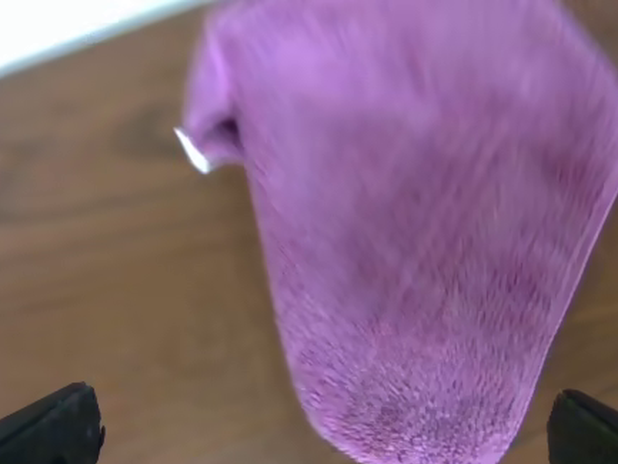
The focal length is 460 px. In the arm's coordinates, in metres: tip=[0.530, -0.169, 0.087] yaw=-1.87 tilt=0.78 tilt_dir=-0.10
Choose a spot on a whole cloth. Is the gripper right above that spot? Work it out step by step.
Whole cloth: pixel (427, 120)
Where the gripper would land: (361, 420)
Gap right in the image ≈ 0.032 m
Gap up in the image ≈ 0.124 m
Image right, in the arm's axes = (cos(yaw), sin(yaw)) = (cos(-1.87), sin(-1.87)) = (-0.295, -0.956)
Image up, in the arm's axes = (-sin(yaw), cos(yaw)) = (0.956, -0.295)
Move = gap right · image right + gap up · image up = 0.032 · (-0.295, -0.956) + 0.124 · (0.956, -0.295) = (0.109, -0.067) m
Target = tip + move = (0.530, -0.169) + (0.109, -0.067) = (0.639, -0.236) m
Distance to move = √(0.109² + (-0.067)²) = 0.128 m
Lined up (within 0.02 m)? 0.128 ≥ 0.02, so no
